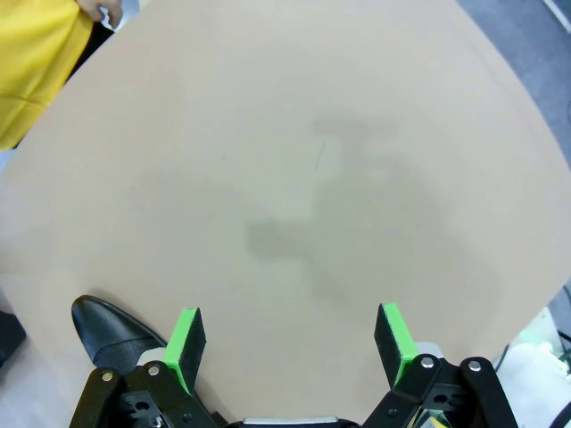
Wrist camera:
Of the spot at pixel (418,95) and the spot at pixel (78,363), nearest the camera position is the spot at pixel (418,95).
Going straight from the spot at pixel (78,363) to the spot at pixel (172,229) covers 0.243m.
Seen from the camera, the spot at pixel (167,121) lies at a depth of 0.311m.
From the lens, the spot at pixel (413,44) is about 0.290m away.
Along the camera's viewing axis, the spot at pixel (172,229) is 0.319m out.
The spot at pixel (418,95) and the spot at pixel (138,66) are 0.303m apart.
